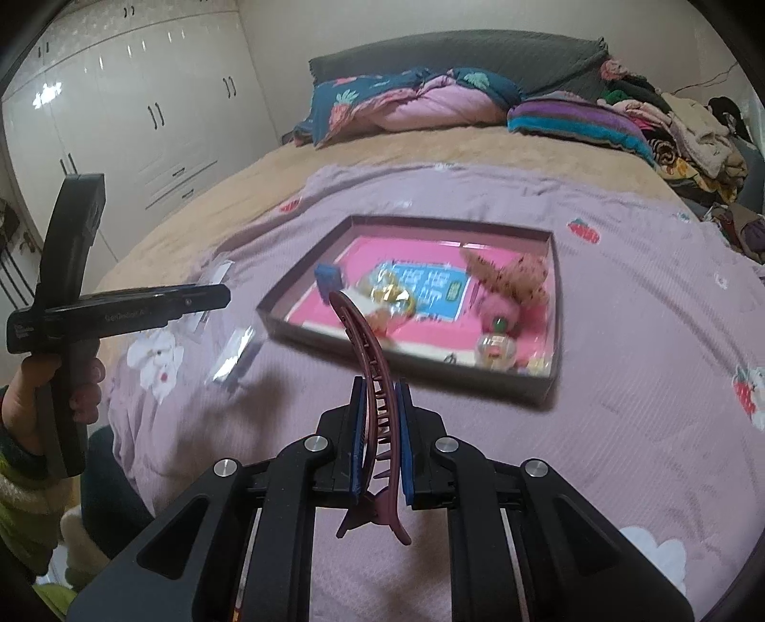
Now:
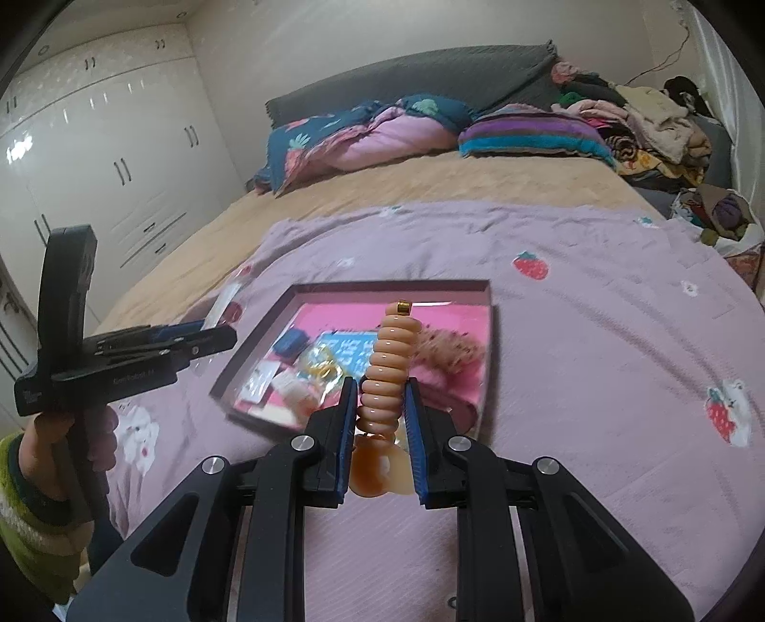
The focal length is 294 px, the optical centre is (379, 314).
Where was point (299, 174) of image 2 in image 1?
[343, 129]
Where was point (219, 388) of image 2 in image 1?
[267, 303]
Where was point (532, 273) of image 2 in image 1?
[586, 237]
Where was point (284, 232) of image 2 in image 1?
[332, 174]
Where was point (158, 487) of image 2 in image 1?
[175, 418]
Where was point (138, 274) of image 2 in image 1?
[162, 217]
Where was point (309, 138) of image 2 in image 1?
[357, 94]
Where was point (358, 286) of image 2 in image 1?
[421, 222]
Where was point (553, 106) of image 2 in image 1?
[599, 101]
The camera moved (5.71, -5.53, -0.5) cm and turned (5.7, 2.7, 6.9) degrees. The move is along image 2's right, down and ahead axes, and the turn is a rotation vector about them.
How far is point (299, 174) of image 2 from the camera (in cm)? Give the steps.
In image 1: (343, 129)
Lens distortion: too large to triangulate
Depth: about 125.1 cm
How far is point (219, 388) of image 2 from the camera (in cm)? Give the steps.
In image 1: (267, 303)
Lens distortion: too large to triangulate
Depth: about 32.3 cm
